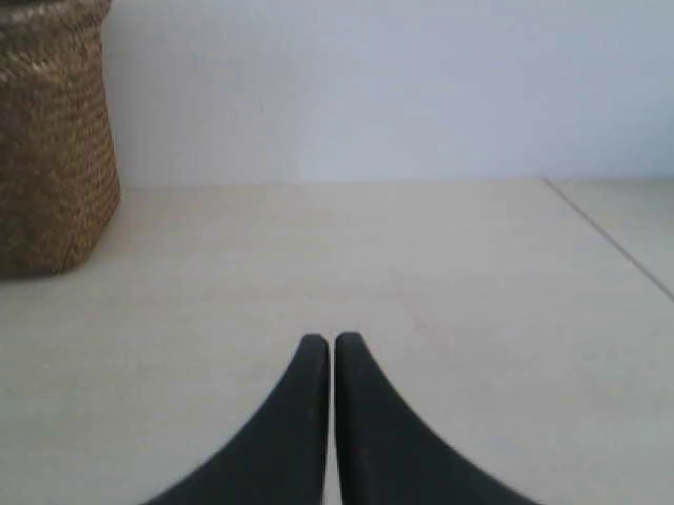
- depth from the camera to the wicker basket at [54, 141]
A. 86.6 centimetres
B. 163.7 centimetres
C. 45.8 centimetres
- C
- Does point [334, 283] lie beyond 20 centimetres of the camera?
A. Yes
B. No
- A
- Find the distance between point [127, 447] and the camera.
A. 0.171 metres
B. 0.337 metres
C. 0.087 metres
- B
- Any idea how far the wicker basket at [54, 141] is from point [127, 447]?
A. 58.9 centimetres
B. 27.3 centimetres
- B
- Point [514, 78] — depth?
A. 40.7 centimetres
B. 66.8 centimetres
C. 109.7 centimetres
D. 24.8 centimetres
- B
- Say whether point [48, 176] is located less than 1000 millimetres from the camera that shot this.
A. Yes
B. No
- A
